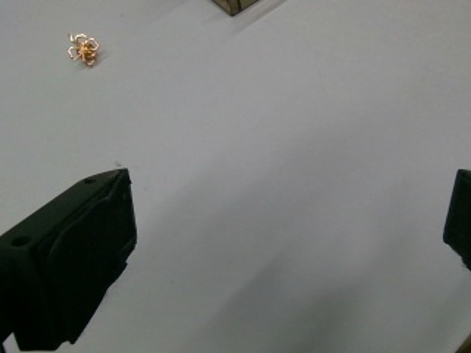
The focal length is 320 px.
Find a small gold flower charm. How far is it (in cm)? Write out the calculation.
Location: (83, 52)
Edge pixels: (72, 46), (96, 52)
Apparent size = sqrt((96 - 72)^2 + (52 - 46)^2) = 25 px
Real size ≈ 1.6 cm
Depth = focal length * real size / apparent size = 320 * 1.6 / 25 = 20.5 cm
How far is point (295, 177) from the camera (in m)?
0.160
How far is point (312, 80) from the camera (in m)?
0.185
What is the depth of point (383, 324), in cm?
12.8
